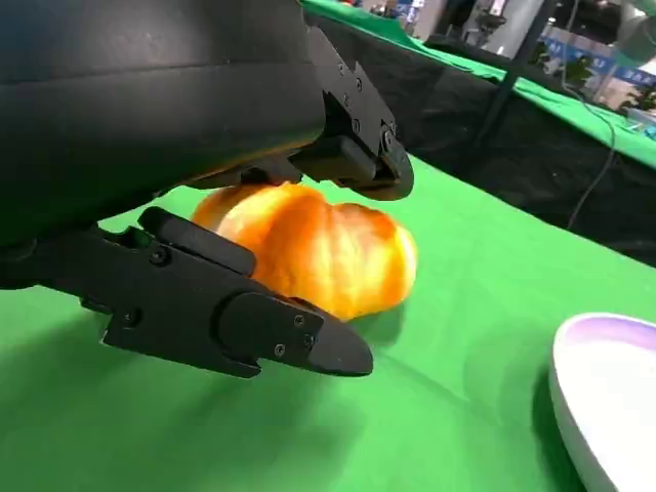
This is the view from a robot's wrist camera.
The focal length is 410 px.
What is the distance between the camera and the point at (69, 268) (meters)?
0.072 meters.
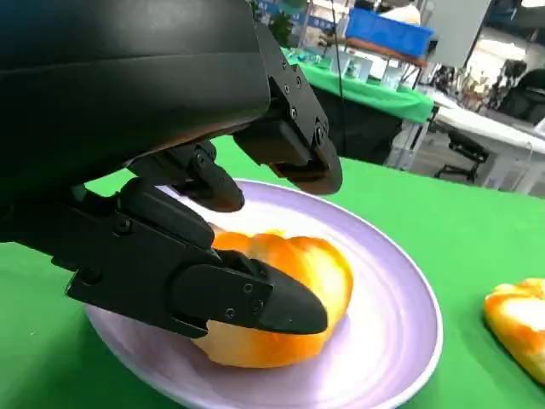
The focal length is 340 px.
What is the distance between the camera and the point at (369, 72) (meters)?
0.907 meters.
